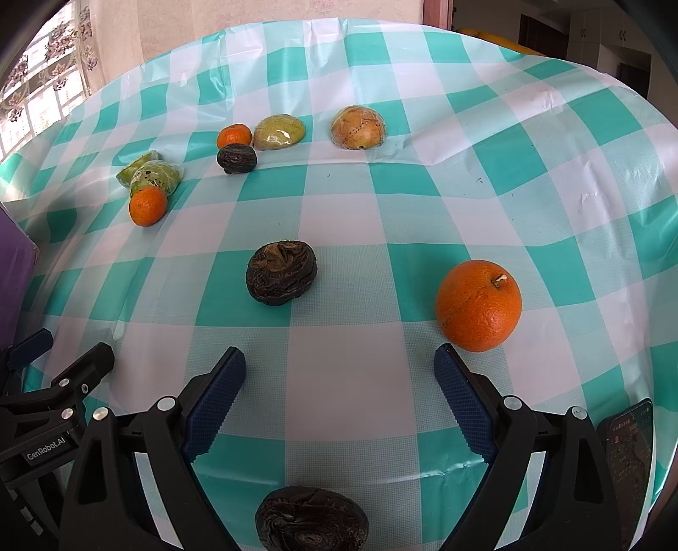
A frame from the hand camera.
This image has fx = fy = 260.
Looking at the picture, what's the actual width of the dark brown wrinkled round fruit at 283,268? Round it.

roughly 4cm

The dark brown wrinkled round fruit at 283,268 or the large orange at 479,303, farther from camera?

That would be the dark brown wrinkled round fruit.

